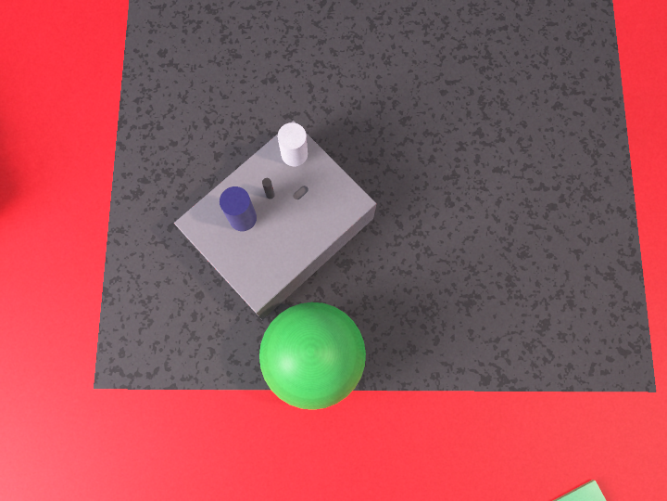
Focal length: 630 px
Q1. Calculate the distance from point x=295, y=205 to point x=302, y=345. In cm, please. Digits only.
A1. 9.9

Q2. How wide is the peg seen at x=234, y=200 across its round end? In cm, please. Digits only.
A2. 1.8

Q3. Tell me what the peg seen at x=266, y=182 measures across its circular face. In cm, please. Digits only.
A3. 0.6

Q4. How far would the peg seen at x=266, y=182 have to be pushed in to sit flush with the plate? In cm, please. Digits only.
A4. 2.5

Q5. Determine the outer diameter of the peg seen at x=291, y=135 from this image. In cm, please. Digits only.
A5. 1.8

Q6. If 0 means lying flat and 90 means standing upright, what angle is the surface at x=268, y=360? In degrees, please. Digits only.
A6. 55

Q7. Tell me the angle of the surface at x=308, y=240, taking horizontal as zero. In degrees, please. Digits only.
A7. 0

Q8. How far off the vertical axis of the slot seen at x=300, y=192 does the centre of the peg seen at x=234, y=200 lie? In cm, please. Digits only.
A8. 4.2

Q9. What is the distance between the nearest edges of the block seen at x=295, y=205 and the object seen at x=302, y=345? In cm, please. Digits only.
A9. 1.1

